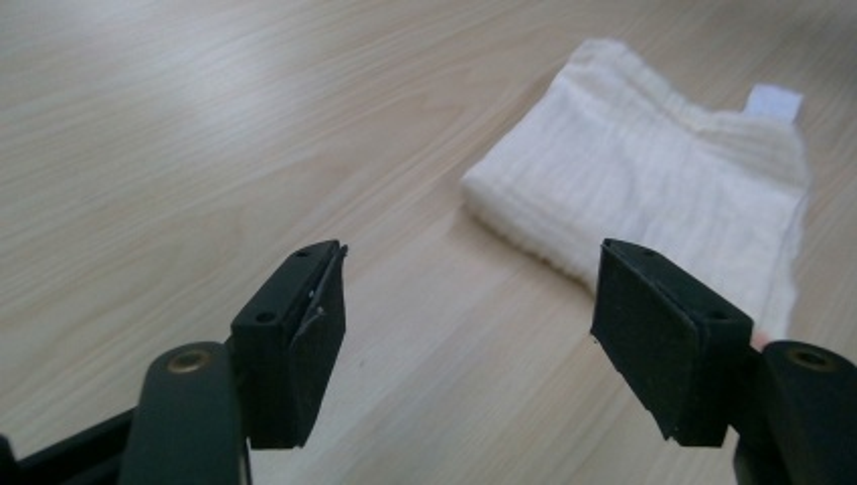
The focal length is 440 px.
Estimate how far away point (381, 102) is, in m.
0.25
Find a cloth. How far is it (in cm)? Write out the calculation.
Pixel: (668, 176)
Opposite edges: (518, 126), (795, 255)
Apparent span = sqrt((795 - 518)^2 + (255 - 126)^2) = 306 px
Real span ≈ 15.4 cm
Depth = focal length * real span / apparent span = 440 * 15.4 / 306 = 22.1 cm
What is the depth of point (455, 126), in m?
0.24
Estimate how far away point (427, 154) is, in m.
0.23
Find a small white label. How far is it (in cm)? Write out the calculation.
Pixel: (773, 102)
Opposite edges: (749, 97), (798, 107)
Apparent span = sqrt((798 - 749)^2 + (107 - 97)^2) = 50 px
Real span ≈ 3.3 cm
Depth = focal length * real span / apparent span = 440 * 3.3 / 50 = 29.0 cm
